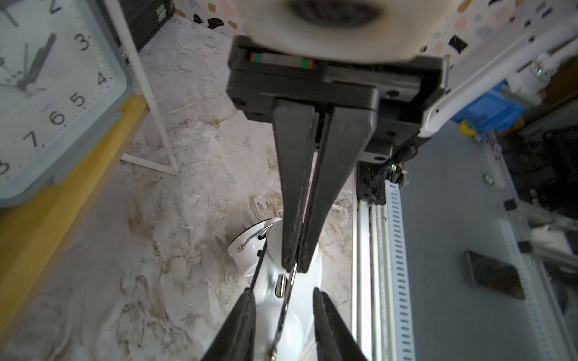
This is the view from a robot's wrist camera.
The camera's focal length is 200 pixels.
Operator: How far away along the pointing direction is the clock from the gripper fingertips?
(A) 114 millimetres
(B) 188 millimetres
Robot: (A)
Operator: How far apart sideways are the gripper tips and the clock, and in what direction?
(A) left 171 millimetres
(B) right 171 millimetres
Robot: (A)
